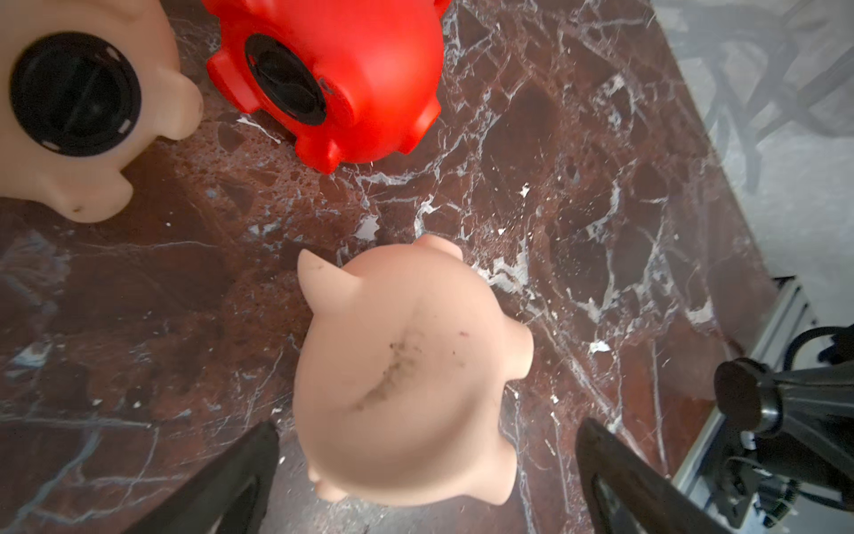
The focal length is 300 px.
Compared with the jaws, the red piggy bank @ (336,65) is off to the left.
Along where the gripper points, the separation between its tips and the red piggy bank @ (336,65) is 86 mm.
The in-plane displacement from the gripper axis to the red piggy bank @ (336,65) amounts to 37 mm left and 102 mm up.
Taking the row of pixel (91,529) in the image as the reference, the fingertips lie above it.
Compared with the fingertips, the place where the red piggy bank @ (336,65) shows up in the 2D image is higher.
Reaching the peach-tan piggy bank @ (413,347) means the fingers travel 4 mm left, 9 mm up and 28 mm forward.
